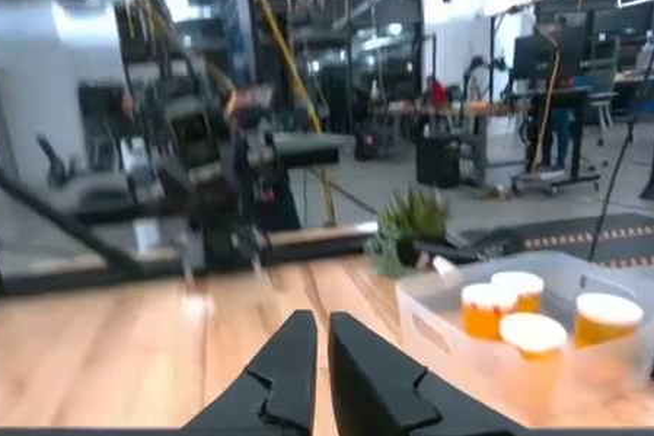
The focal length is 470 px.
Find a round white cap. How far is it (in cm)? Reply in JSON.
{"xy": [522, 282], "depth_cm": 45.4}
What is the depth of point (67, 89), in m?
3.276
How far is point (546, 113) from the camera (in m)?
3.757
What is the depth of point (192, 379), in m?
0.468
